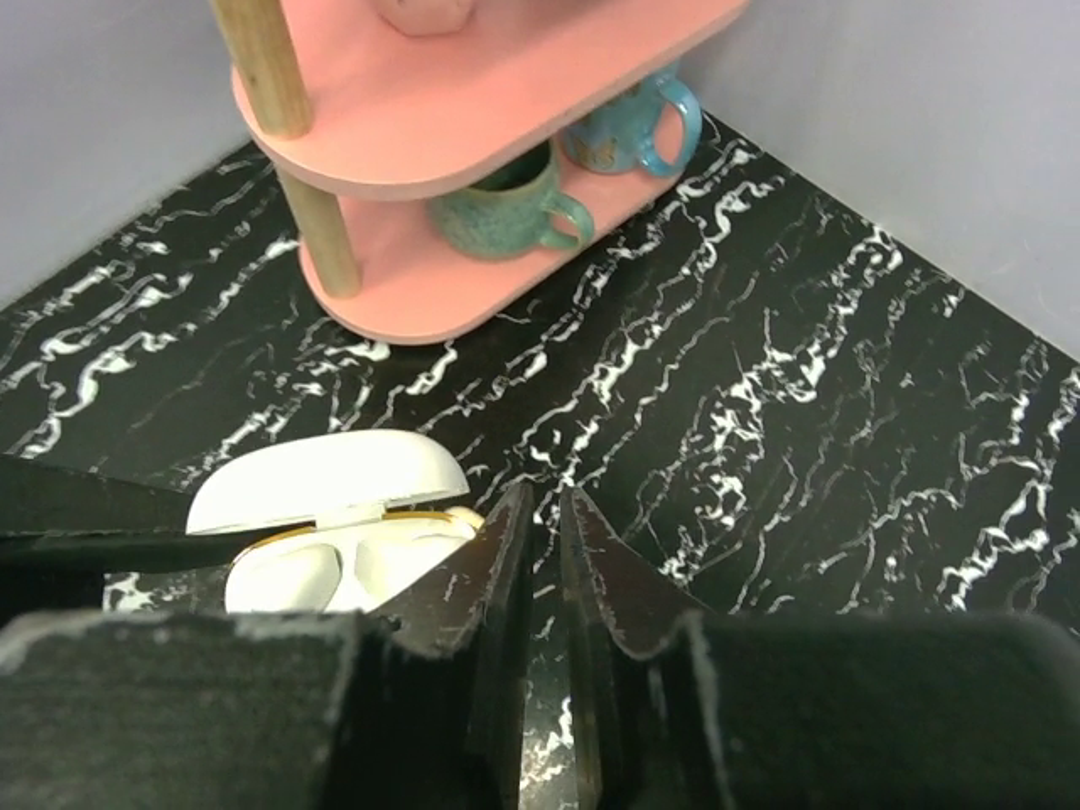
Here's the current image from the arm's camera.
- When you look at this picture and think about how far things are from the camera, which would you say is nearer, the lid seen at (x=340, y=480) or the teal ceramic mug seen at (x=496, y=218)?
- the lid
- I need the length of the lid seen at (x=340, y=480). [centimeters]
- 5.1 centimeters
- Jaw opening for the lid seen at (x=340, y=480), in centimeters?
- 1.7 centimeters
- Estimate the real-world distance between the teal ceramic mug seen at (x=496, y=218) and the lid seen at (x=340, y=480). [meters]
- 0.389 meters
